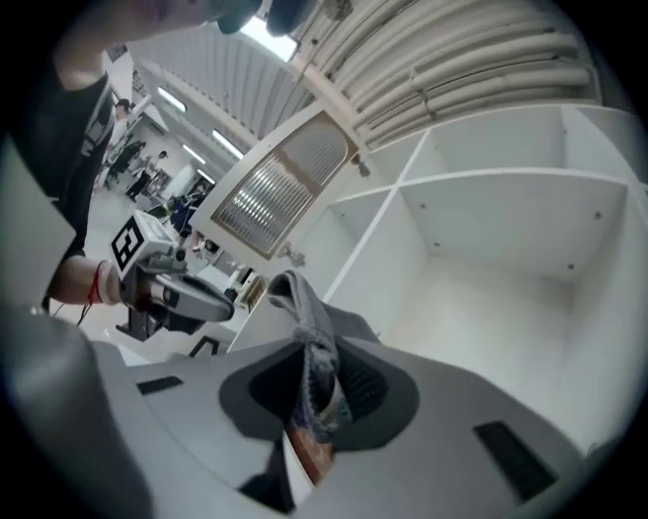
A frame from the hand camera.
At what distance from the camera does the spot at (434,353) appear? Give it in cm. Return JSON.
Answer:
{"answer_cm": 26.2}
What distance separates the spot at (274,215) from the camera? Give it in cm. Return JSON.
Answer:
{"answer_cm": 44.6}
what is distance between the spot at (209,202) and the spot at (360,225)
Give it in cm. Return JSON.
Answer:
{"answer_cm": 47.5}
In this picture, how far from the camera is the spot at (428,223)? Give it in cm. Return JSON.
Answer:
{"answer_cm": 30.4}
